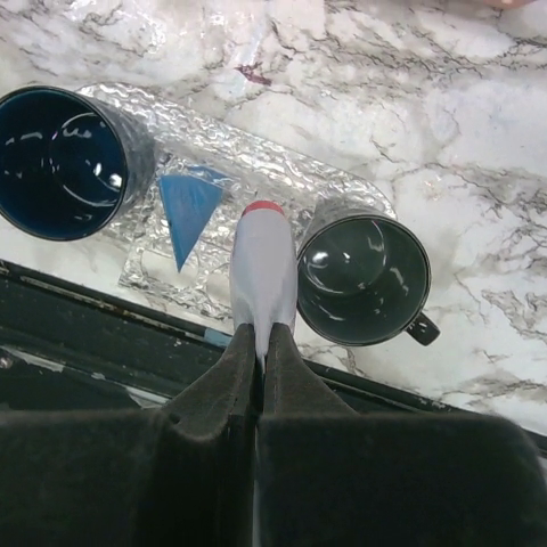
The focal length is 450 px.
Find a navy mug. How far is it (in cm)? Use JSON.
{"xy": [63, 162], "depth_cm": 32.9}
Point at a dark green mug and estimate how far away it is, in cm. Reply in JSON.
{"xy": [365, 276], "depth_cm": 37.3}
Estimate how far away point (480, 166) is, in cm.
36.1
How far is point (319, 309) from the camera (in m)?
0.324
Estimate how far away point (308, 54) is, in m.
0.329
